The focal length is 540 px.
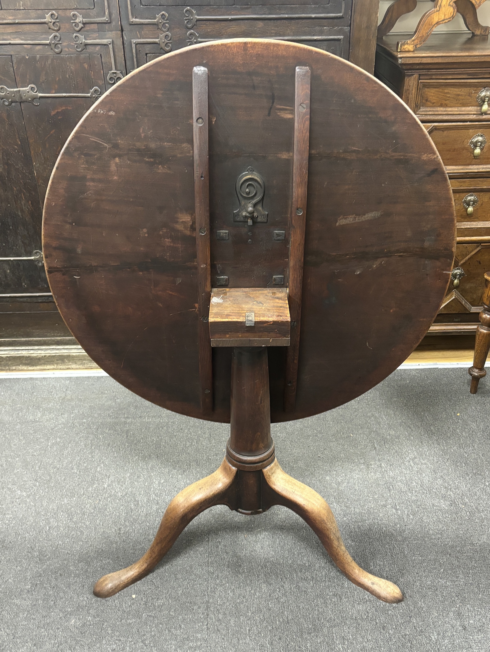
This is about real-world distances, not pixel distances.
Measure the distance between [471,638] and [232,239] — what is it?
3.73 feet

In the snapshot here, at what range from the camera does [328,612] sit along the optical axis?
4.66 feet

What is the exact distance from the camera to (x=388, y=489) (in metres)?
1.80

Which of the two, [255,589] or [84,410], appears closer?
[255,589]

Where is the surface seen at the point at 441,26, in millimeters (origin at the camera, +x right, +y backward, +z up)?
(882, -2451, 1347)

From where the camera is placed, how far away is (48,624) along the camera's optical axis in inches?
55.0

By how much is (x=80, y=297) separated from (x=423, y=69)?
1552 millimetres

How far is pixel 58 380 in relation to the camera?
241 centimetres

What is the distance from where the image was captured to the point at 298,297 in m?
1.17

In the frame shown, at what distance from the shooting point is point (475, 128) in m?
2.11

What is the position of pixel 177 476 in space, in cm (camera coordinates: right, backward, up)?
(-23, -187, -52)

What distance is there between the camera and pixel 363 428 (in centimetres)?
208

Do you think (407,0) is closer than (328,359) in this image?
No

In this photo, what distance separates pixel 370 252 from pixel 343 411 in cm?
115

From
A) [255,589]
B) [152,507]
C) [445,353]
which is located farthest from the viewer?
[445,353]

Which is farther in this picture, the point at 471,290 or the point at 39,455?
the point at 471,290

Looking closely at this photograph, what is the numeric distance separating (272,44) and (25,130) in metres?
1.45

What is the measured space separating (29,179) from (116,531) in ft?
4.62

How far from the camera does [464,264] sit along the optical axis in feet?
7.72

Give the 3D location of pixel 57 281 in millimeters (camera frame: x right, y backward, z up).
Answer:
(-399, -1158, 95)

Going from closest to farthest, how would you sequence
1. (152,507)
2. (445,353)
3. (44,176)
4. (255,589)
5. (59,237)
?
(59,237), (255,589), (152,507), (44,176), (445,353)

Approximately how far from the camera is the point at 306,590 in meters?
1.48

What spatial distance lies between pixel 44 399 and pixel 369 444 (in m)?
1.34
